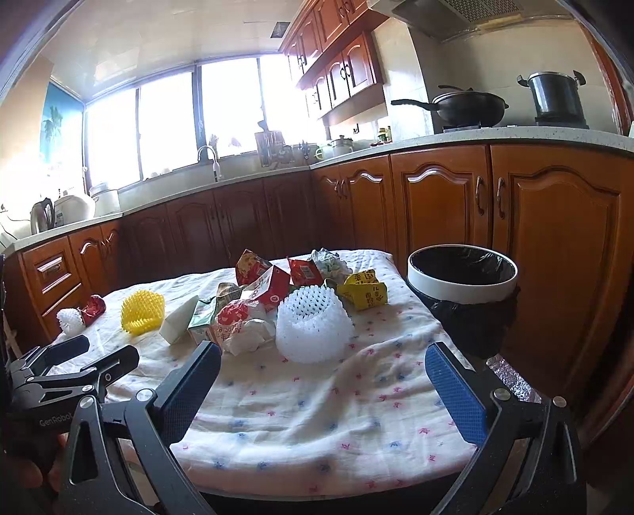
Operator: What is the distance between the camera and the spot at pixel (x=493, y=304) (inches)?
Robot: Around 10.7 inches
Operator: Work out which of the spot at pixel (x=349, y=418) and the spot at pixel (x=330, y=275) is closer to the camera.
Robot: The spot at pixel (x=349, y=418)
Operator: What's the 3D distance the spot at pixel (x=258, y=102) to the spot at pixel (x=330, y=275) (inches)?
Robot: Around 92.3 inches
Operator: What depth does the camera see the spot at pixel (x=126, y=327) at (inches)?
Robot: Around 12.4 inches
